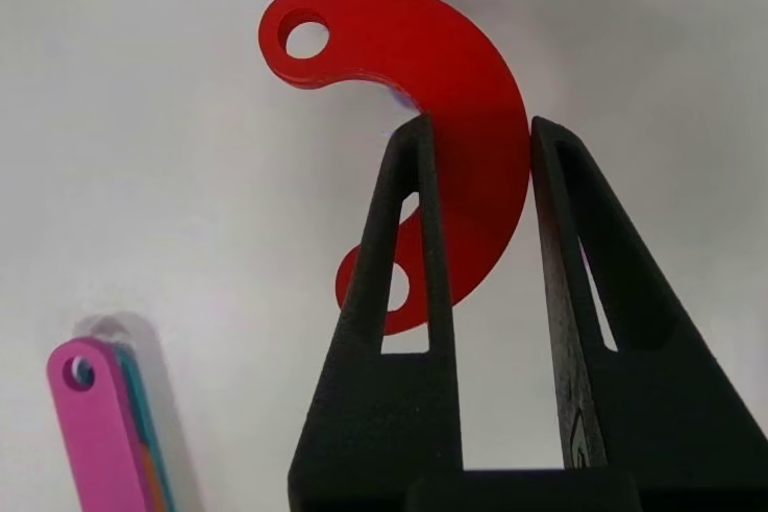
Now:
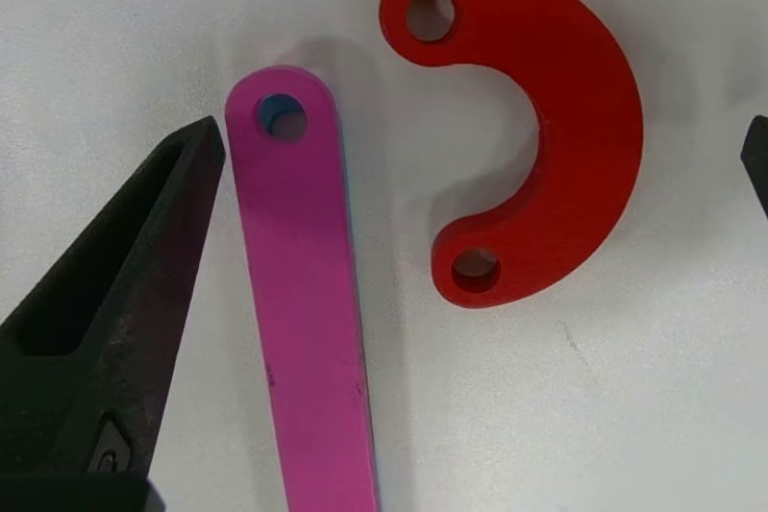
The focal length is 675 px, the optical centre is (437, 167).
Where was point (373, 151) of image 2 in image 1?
[160, 390]
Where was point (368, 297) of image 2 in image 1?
[171, 497]
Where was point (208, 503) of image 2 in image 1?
out of view
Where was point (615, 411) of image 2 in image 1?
out of view
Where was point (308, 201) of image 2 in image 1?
[107, 430]
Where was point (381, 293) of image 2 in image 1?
[180, 494]
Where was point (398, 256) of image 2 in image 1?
[187, 465]
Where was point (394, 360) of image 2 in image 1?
out of view
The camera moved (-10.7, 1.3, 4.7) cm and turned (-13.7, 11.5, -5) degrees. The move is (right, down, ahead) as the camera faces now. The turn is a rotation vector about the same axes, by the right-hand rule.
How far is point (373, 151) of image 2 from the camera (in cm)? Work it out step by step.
In image 1: (160, 390)
Lens distortion: small
Corrected for the turn = (160, 390) rotated by (13.7, -11.5, 5) degrees = (-10, 203)
Disparity in x = -10 - 373 = -383 px
Pixels from centre = -10 - 437 = -447 px
Depth = (focal length * move right - pixels from centre * move ahead) / disparity = (675 * (-10.7) - (-447) * 4.7) / (-383) = (-7222.5 - (-2100.9)) / (-383) = -5121.6 / (-383) = 13.4 cm
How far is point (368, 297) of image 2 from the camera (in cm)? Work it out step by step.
In image 1: (171, 497)
Lens distortion: small
Corrected for the turn = (171, 497) rotated by (13.7, -11.5, 5) degrees = (7, 308)
Disparity in x = 7 - 368 = -361 px
Pixels from centre = 7 - 437 = -430 px
Depth = (focal length * move right - pixels from centre * move ahead) / disparity = (675 * (-10.7) - (-430) * 4.7) / (-361) = (-7222.5 - (-2021)) / (-361) = -5201.5 / (-361) = 14.4 cm
